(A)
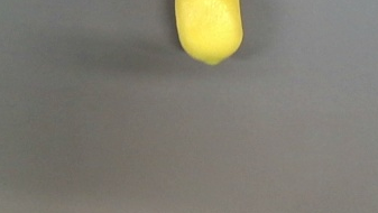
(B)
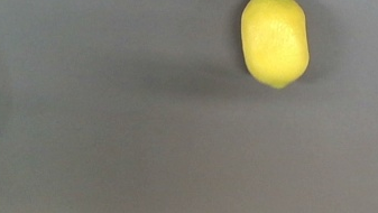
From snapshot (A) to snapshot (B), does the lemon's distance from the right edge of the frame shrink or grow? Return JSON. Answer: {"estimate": "shrink"}
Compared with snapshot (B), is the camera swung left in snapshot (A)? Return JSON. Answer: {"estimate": "no"}
